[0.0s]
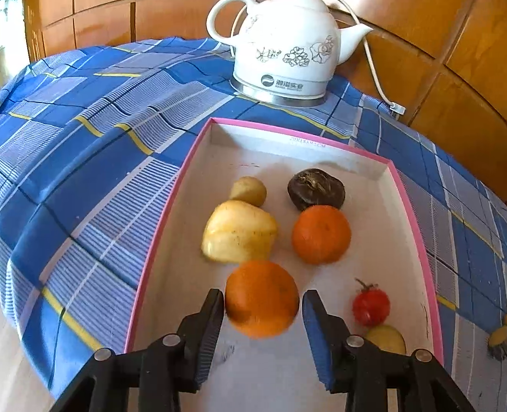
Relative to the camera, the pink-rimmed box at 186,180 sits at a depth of 164mm.
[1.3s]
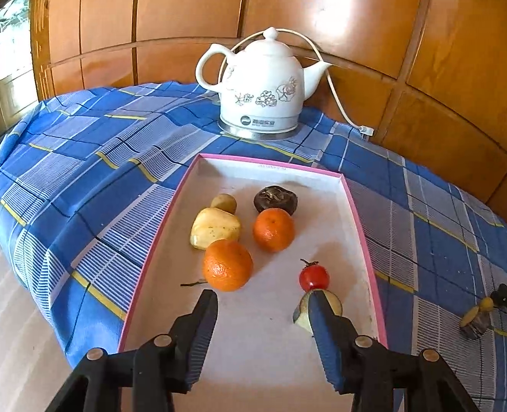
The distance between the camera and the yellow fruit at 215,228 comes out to 204mm.
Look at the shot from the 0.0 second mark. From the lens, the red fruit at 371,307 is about 123mm away.
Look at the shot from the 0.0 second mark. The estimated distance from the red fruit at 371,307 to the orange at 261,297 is 78mm.
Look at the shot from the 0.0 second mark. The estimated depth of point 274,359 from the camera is 114mm.
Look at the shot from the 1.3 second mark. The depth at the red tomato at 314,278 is 181mm.
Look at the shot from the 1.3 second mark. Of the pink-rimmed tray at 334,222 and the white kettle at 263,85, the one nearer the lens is the pink-rimmed tray.
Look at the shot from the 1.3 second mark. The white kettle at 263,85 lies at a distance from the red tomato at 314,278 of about 293mm.
